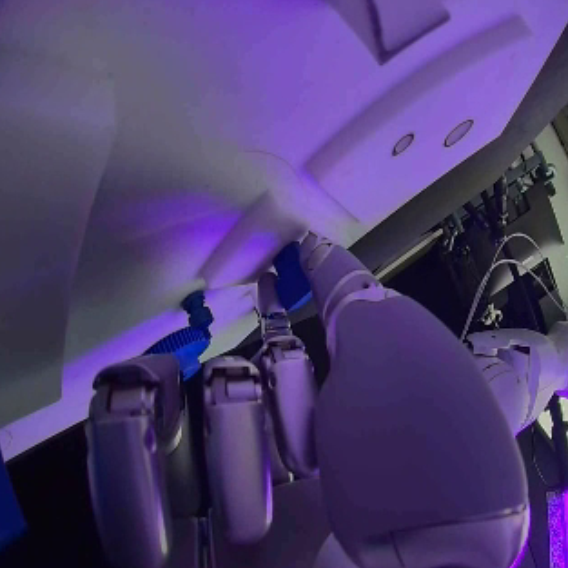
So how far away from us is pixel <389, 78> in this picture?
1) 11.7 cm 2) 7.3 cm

2

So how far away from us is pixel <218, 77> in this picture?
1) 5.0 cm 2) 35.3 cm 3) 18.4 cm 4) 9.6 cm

1

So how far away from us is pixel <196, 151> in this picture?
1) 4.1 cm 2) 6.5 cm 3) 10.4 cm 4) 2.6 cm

2

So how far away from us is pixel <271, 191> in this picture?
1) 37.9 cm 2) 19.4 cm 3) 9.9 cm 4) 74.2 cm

3

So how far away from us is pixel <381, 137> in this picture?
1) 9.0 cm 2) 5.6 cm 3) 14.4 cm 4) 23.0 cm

1

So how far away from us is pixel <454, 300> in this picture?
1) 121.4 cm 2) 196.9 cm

2

